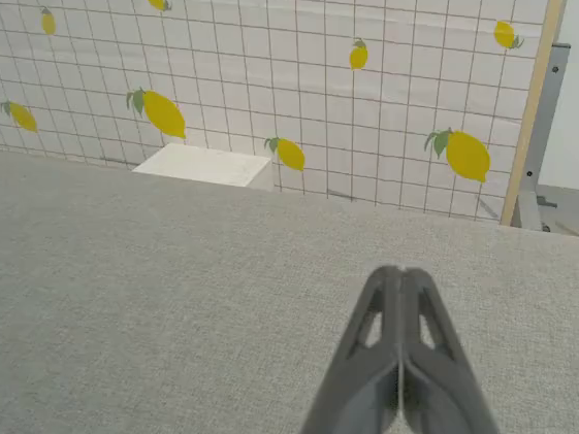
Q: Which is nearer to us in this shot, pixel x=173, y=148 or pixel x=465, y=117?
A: pixel x=465, y=117
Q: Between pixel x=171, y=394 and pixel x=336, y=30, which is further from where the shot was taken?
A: pixel x=336, y=30
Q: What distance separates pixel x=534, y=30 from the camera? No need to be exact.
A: around 73 centimetres
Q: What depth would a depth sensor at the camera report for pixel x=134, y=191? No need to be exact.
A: around 47 centimetres
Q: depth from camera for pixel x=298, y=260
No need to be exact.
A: around 36 centimetres
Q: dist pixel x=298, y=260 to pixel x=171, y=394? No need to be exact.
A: around 13 centimetres
